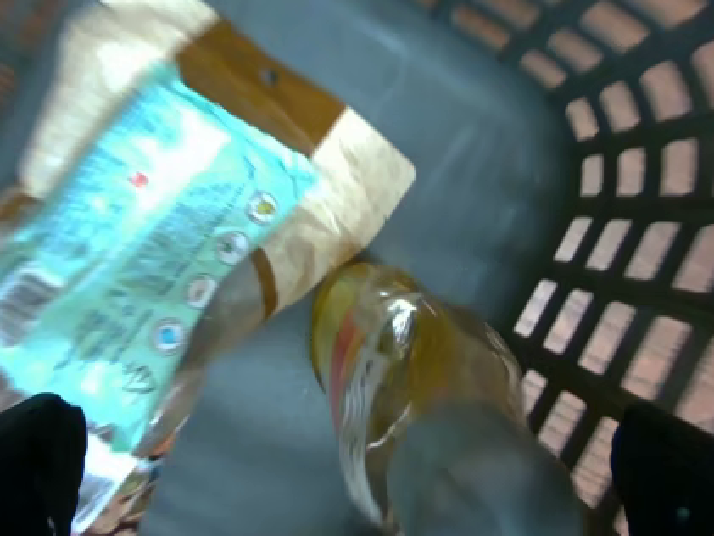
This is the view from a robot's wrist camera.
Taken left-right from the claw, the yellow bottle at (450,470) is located 19 millimeters right.
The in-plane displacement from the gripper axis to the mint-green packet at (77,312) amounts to 89 millimeters left and 35 millimeters down.
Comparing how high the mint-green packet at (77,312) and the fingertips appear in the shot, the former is higher.
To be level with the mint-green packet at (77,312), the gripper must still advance 85 millimeters.
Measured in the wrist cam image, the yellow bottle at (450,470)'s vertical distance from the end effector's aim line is 5 millimeters down.
